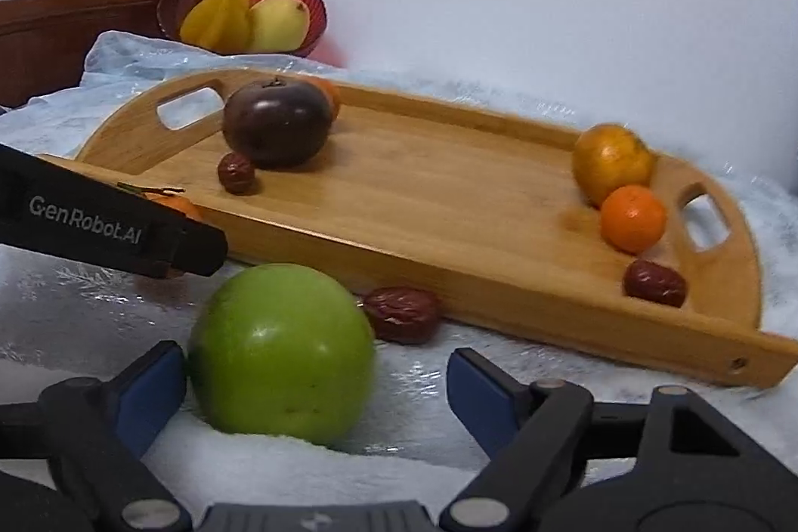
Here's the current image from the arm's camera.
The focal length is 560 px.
Which way, right or left in the camera's view, would the small orange at (632, 214) move if kicked on the side turned toward the green apple?
A: right
B: left
-> A
From the viewpoint of someone facing the lens, which side is the green apple on when compared to the small orange at (632, 214), left or right?
A: right
B: left
-> A
